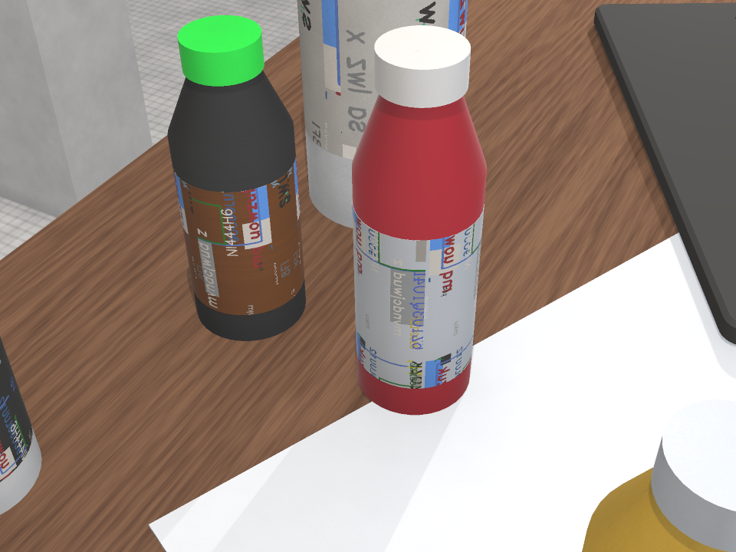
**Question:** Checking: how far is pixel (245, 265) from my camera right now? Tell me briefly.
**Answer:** I'd estimate 382mm.

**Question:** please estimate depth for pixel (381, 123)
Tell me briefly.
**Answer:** Estimated at 306mm.

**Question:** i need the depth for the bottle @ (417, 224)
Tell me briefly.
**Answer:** The depth is 314mm.

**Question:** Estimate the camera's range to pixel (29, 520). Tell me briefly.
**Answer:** About 340mm from the camera.

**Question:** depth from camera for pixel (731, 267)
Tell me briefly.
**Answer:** Its depth is about 421mm.

